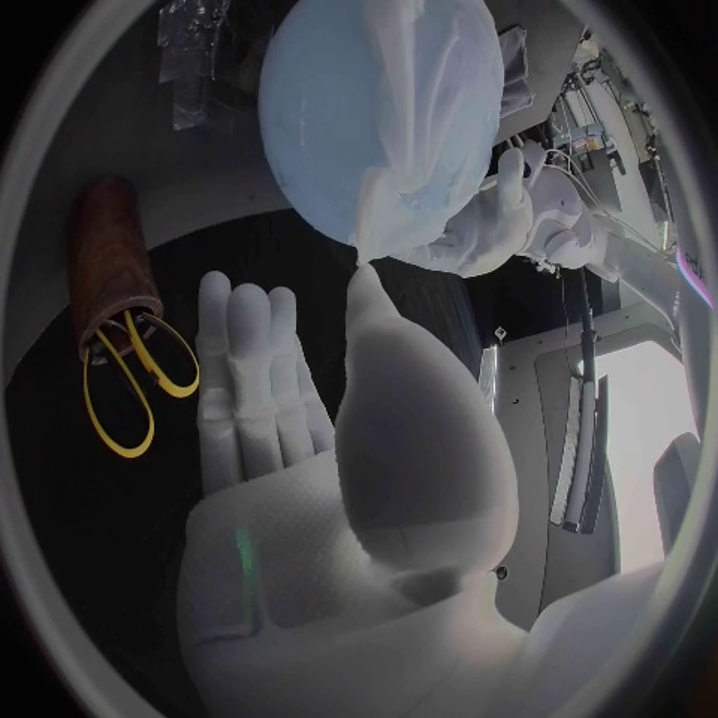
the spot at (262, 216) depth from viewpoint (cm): 29.3
